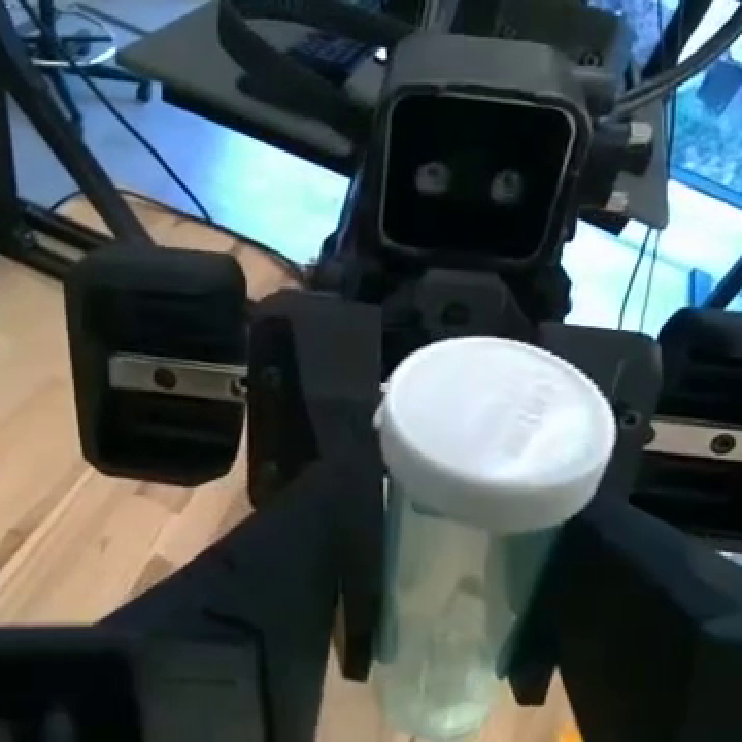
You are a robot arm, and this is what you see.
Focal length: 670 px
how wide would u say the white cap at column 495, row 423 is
Maybe 2.5 centimetres.
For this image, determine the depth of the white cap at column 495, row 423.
Its depth is about 7.4 centimetres.
